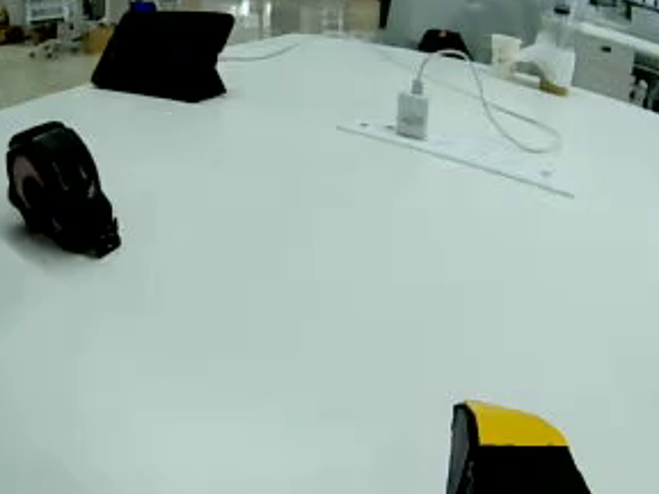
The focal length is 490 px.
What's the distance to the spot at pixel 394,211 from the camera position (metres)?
About 0.408 m from the camera.

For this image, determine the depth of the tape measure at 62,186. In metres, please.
It's 0.294 m away.

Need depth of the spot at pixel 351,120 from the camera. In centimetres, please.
Roughly 58.9 cm.

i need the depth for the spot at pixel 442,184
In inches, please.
Roughly 18.1 in.

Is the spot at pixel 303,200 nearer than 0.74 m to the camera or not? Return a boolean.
True

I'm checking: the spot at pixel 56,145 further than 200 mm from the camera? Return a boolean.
True

